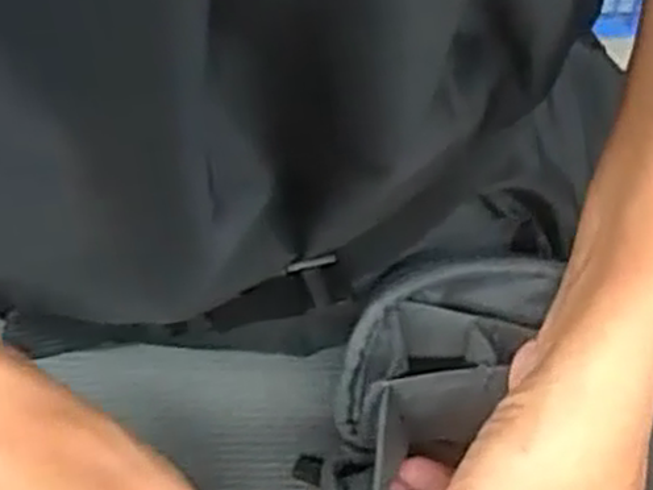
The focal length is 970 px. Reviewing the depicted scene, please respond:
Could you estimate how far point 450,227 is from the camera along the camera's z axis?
0.364 meters

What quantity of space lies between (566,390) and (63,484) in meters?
0.128

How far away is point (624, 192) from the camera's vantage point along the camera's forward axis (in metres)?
0.265

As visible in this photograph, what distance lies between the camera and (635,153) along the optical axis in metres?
0.267

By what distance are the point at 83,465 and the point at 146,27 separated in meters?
0.120

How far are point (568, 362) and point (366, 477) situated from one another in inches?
3.19

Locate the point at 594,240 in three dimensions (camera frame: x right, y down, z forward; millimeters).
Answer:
(77, -1, 273)

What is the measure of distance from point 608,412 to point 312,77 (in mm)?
116

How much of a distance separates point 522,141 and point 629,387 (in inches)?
5.65

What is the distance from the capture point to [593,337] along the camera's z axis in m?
0.252

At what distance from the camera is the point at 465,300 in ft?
1.110

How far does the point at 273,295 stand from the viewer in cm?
33.7

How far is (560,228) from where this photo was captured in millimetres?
395

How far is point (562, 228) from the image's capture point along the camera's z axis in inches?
15.55

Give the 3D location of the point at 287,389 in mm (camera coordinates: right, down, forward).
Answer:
(-15, 57, 384)

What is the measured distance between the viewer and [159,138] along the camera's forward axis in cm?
19.0

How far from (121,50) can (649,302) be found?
0.490 ft

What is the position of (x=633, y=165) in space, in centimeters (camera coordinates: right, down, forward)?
(8.5, -2.2, 26.6)
